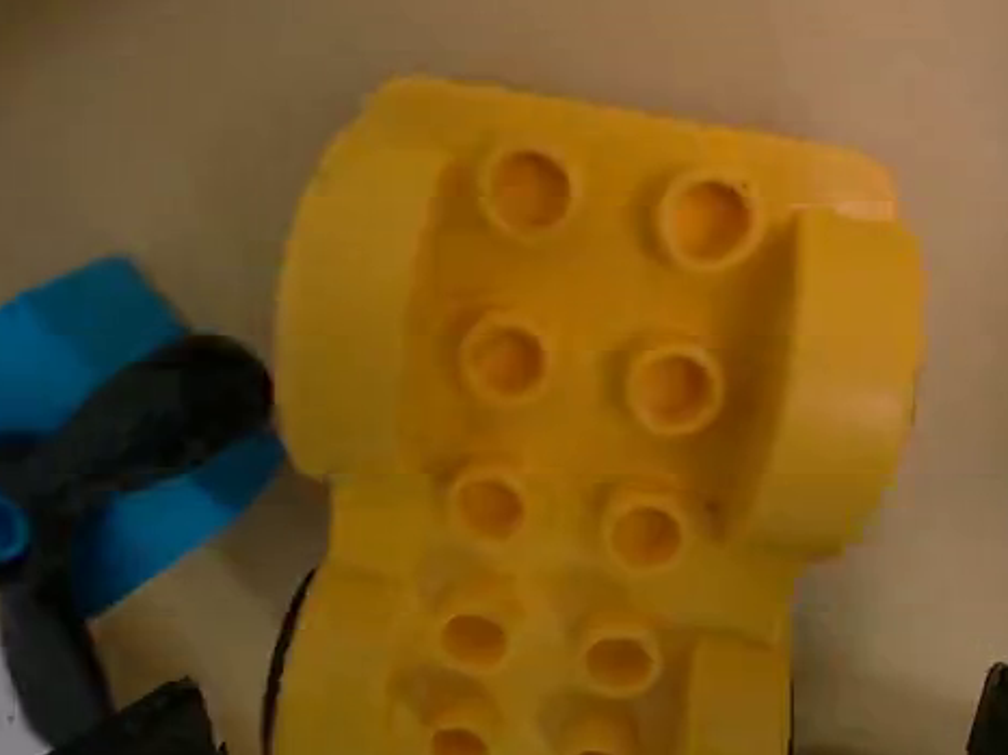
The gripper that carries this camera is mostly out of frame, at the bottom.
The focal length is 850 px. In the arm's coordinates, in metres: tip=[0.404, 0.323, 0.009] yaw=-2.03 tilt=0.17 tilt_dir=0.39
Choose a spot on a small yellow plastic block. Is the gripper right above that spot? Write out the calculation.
Small yellow plastic block: at (600, 351)
Where the gripper would land: (591, 719)
Error right in the picture ≈ 0.001 m
Error up in the picture ≈ 0.043 m
Picture right, in the arm's axes = (cos(yaw), sin(yaw)) = (cos(-2.03), sin(-2.03)) = (-0.443, -0.896)
Picture up, in the arm's axes = (-sin(yaw), cos(yaw)) = (0.896, -0.443)
Move = error right × picture right + error up × picture up = 0.001 × (-0.443, -0.896) + 0.043 × (0.896, -0.443) = (0.038, -0.020) m
New position = tip + move = (0.404, 0.323) + (0.038, -0.020) = (0.442, 0.303) m
Length of the move = √(0.038² + (-0.020)²) = 0.043 m
Lined up (within 0.02 m)? 0.043 ≥ 0.02, so no
